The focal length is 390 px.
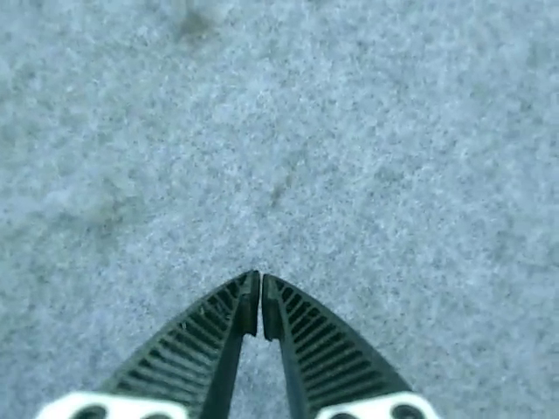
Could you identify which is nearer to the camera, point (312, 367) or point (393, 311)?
point (312, 367)

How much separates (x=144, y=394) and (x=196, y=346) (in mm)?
17

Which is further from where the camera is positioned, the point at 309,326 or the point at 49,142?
the point at 49,142

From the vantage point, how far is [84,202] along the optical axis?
0.482 feet

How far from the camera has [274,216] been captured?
0.145 m

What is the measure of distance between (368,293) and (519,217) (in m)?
0.063

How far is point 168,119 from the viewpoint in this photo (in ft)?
0.505

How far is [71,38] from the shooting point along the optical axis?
16.2 cm

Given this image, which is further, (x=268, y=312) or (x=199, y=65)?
(x=199, y=65)

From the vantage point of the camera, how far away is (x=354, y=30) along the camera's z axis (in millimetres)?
162

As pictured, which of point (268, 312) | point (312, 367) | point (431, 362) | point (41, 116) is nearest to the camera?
point (312, 367)

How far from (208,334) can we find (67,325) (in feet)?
0.233

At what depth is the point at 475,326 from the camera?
13.7 cm

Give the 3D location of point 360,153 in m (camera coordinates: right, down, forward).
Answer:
(0.027, -0.022, 0.151)

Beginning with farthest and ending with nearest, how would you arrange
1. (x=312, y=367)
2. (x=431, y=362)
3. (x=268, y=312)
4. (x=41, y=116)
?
(x=41, y=116) → (x=431, y=362) → (x=268, y=312) → (x=312, y=367)

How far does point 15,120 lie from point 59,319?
0.079 m

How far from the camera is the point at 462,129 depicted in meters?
0.152

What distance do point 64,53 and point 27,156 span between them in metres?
0.045

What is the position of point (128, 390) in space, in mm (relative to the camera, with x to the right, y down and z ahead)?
(-32, 36, 79)

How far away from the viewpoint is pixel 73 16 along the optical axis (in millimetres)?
164

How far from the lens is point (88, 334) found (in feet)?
0.449

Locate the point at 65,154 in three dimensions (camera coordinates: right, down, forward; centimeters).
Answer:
(-8.6, -2.1, 15.1)

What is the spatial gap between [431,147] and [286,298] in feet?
0.270
